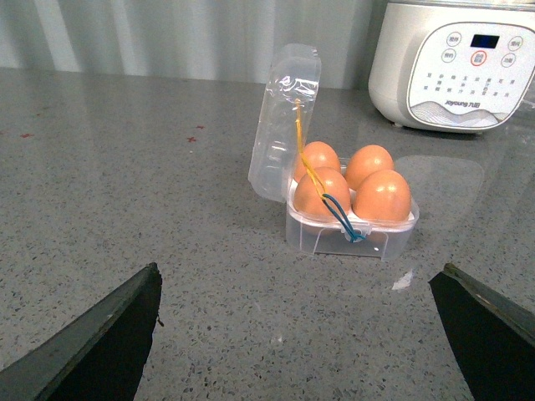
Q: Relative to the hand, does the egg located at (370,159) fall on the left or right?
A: right
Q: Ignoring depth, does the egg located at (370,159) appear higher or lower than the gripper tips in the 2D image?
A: higher
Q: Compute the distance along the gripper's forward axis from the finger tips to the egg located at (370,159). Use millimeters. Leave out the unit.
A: 181
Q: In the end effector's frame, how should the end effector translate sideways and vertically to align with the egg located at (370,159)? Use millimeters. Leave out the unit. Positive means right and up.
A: 78, -36
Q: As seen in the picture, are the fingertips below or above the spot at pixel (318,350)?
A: above
